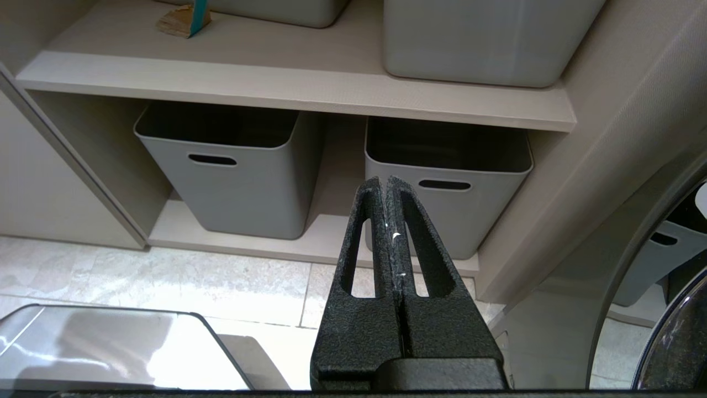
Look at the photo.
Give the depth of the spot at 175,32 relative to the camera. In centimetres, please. Estimated at 52.9 cm.
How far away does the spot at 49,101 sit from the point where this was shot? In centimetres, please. Approximately 51.7 cm.
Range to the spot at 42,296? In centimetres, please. Somewhere near 75.2 cm.
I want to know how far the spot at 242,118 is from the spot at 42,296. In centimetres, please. That's roughly 58.7 cm.
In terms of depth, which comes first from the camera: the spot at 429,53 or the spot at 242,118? the spot at 429,53
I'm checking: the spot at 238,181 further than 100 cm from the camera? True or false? False.
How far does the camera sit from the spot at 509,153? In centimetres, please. Around 60.7 cm.
